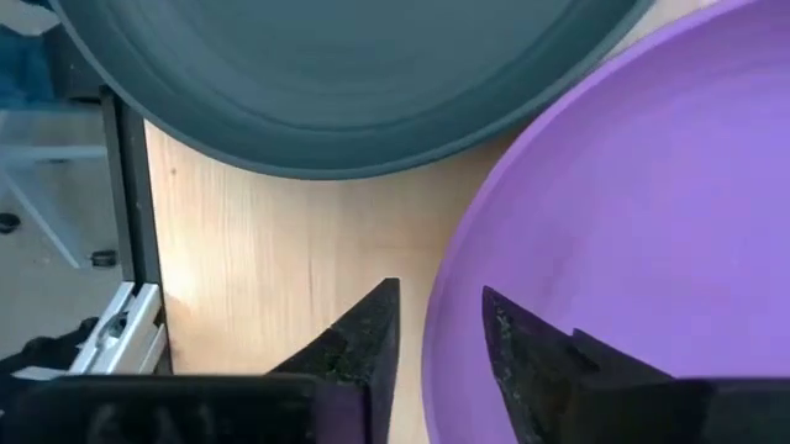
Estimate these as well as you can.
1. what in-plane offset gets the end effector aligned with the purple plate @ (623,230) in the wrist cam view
Right: 2.1 inches; up: 0.6 inches
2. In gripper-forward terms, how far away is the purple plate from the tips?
Approximately 0.3 inches
